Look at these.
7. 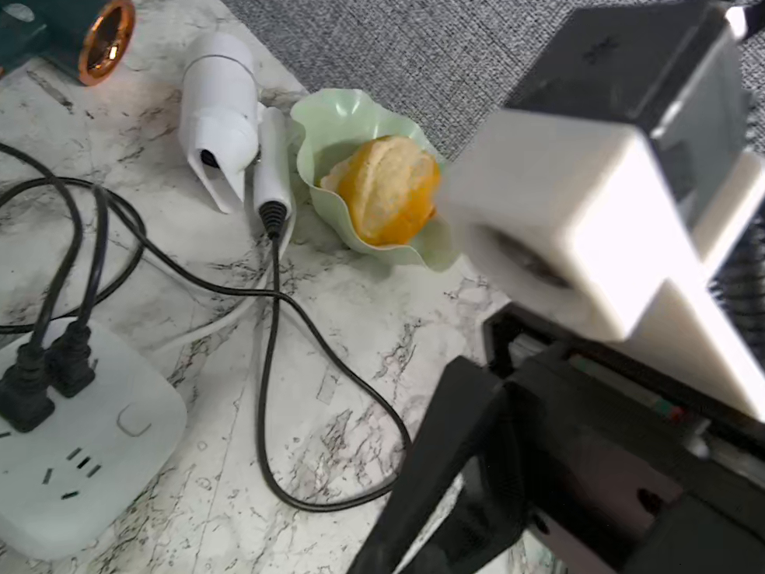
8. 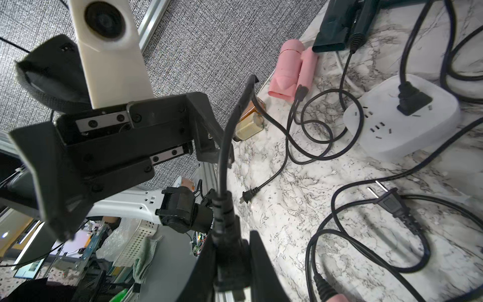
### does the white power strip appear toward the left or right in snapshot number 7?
left

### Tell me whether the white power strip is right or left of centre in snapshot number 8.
right

